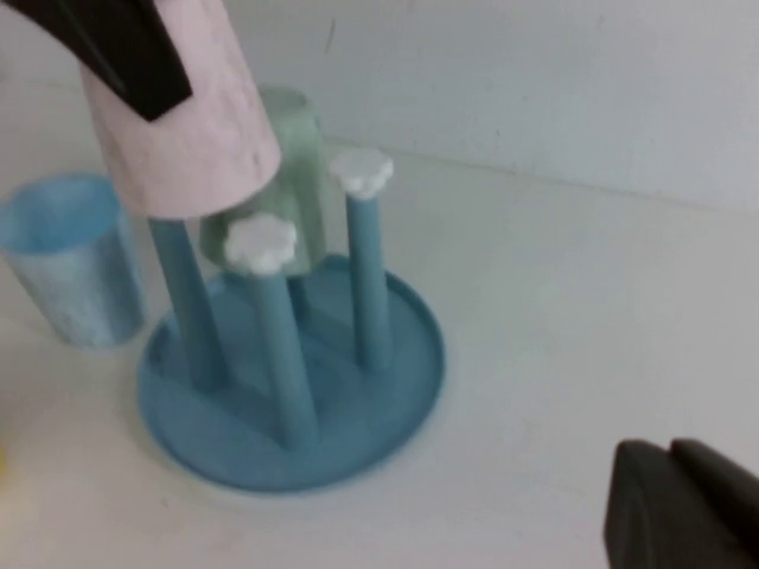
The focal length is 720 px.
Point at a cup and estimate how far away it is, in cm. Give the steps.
Position in the image: (85, 296)
Endpoints: (50, 177), (88, 346)
Apparent size = sqrt((88 - 50)^2 + (346 - 177)^2) = 173 px
Actual size: about 10.9 cm
Depth = focal length * actual size / apparent size = 720 * 10.9 / 173 = 45.4 cm
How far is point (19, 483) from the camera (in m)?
0.402
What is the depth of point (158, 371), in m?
0.450
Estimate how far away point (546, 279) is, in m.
0.500
